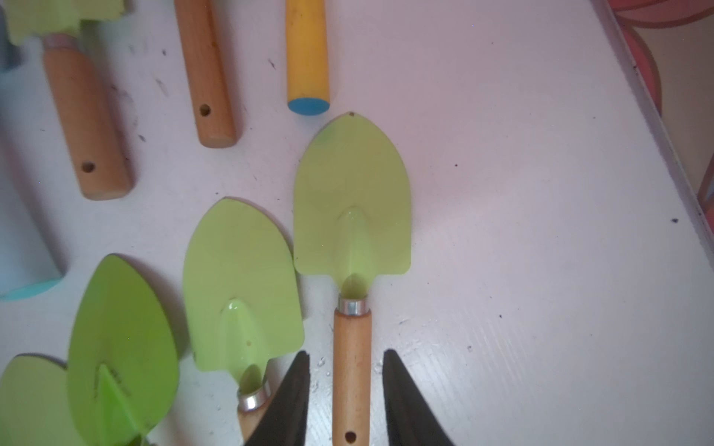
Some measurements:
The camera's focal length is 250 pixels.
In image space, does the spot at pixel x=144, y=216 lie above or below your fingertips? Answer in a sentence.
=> The spot at pixel x=144, y=216 appears above the fingertips in the photo.
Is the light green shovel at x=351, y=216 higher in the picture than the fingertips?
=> Yes.
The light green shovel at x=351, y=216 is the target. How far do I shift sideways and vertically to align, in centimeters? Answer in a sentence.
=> The lateral and vertical move bringing the gripper in line with the light green shovel at x=351, y=216 is 0.3 cm to the right and 2.5 cm up.
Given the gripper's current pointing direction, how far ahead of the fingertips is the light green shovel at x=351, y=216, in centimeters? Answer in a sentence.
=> The light green shovel at x=351, y=216 lies ahead of the gripper tips, along the gripper axis, by 7.0 cm.
